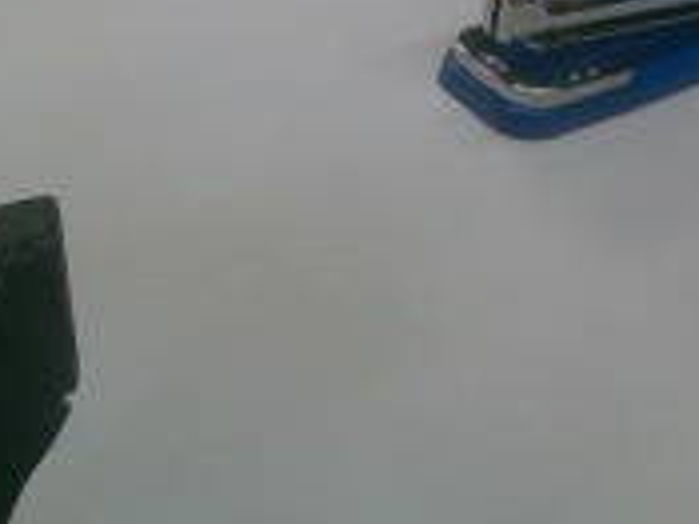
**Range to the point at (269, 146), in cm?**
Approximately 28.5 cm

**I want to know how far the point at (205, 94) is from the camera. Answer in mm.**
Approximately 308 mm

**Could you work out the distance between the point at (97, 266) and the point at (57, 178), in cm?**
Approximately 4.5 cm

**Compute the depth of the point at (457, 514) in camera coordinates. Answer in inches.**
Approximately 7.4 in

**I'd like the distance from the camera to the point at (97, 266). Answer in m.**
Approximately 0.241 m

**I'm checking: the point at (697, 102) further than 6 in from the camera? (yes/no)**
Yes

